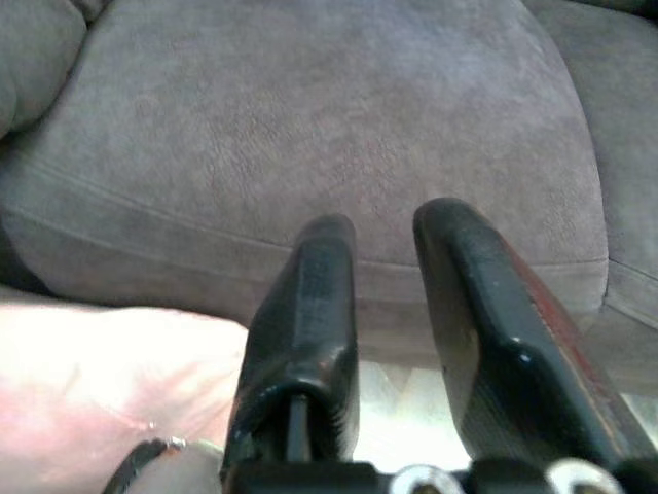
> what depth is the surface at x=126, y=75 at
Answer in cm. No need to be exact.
30
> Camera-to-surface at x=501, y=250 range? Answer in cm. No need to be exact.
7
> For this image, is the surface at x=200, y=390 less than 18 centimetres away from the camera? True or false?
false
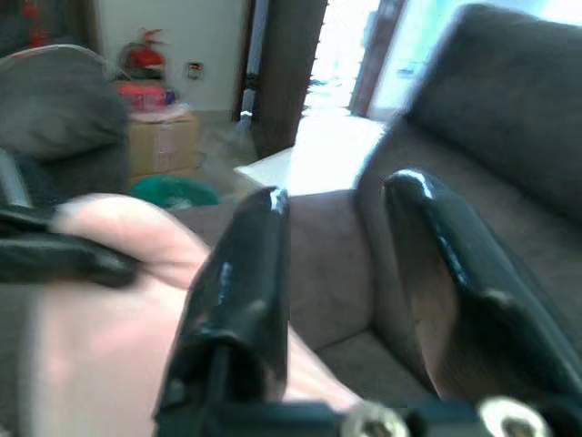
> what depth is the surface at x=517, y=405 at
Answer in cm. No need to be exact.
6
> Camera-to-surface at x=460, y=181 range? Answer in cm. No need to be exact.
58
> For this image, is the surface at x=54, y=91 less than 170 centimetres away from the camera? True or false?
true
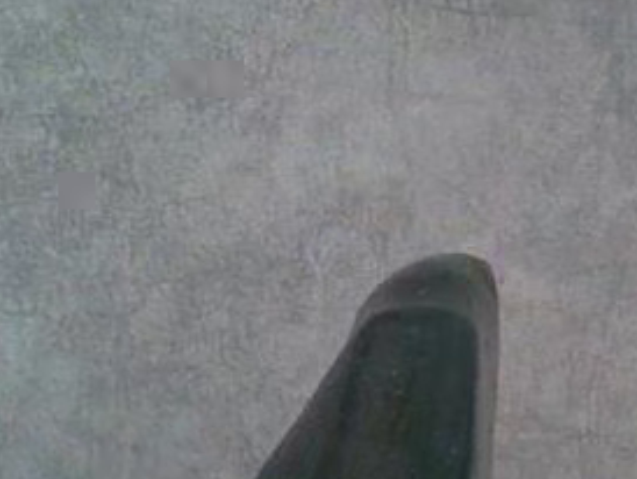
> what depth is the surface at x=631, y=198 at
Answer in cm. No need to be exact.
26
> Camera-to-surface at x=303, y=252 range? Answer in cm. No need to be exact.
25
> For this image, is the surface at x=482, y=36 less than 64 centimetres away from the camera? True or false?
true
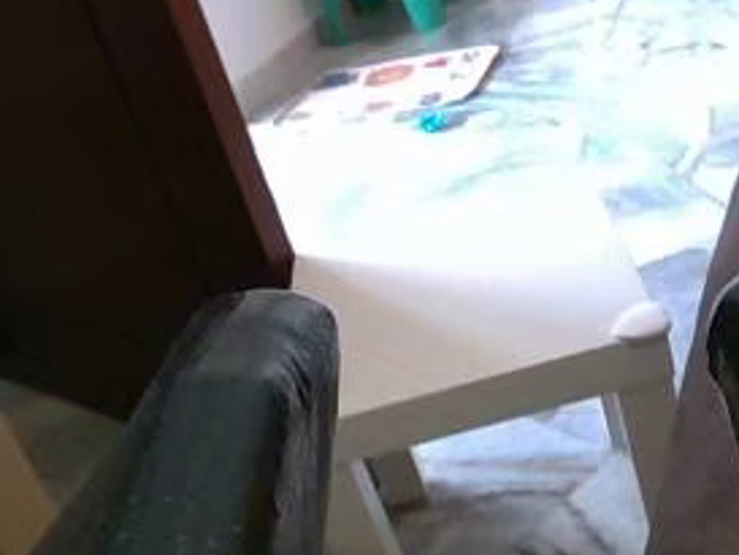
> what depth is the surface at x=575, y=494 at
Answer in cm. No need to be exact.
125
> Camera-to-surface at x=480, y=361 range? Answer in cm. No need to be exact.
92
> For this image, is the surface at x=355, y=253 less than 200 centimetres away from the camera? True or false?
true
